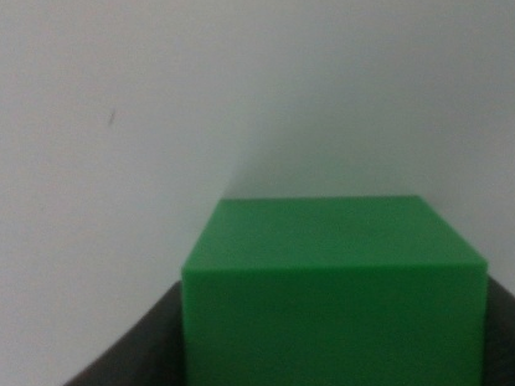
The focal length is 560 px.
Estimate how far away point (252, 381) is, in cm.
9.3
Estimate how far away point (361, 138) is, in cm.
13.9
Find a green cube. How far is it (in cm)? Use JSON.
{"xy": [335, 283], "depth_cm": 9.2}
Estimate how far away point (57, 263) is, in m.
0.136
